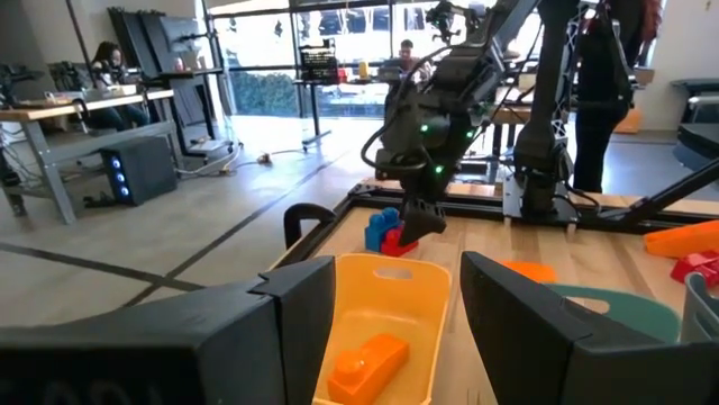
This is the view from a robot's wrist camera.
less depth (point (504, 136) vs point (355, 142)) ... point (504, 136)
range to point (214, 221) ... 2.7 m
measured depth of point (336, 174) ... 3.5 m
